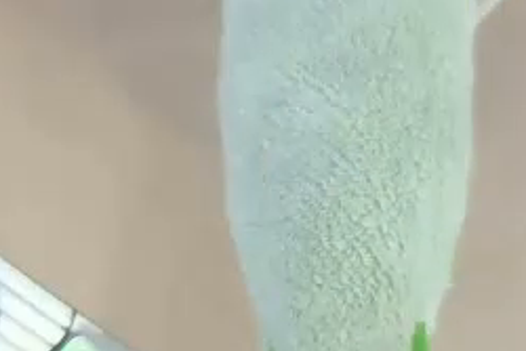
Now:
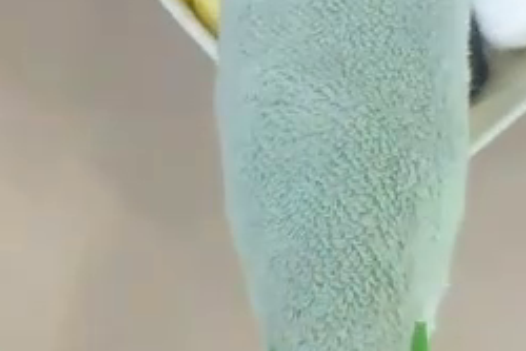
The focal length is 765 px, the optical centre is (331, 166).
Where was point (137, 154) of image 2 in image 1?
[170, 76]
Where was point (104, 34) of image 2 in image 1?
out of view
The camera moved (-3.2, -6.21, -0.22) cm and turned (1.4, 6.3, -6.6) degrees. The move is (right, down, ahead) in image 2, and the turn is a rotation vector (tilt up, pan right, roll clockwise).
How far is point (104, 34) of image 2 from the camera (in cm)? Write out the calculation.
In image 1: out of view, so can't triangulate
Depth ≈ 51.3 cm
